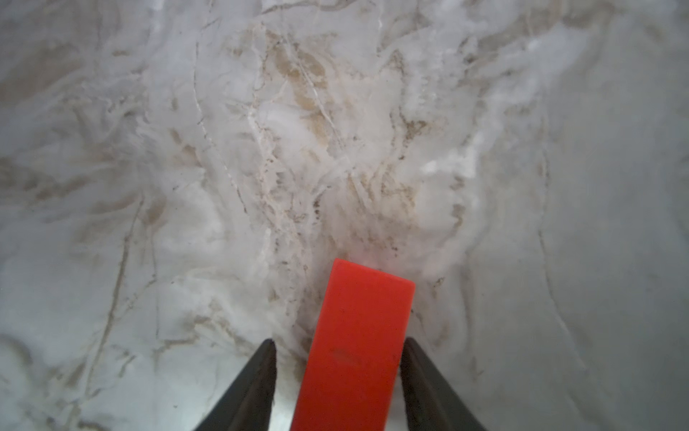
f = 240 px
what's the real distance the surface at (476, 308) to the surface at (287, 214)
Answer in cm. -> It comes to 9.6 centimetres.
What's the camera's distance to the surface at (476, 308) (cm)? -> Estimated at 10.7 centimetres.
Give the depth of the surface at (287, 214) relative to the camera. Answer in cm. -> The depth is 12.1 centimetres.
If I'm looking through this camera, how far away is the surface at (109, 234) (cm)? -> Around 12.7 centimetres.
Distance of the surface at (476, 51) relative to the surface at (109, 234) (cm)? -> roughly 21.3 centimetres
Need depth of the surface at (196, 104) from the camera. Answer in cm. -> 13.6 centimetres or so.
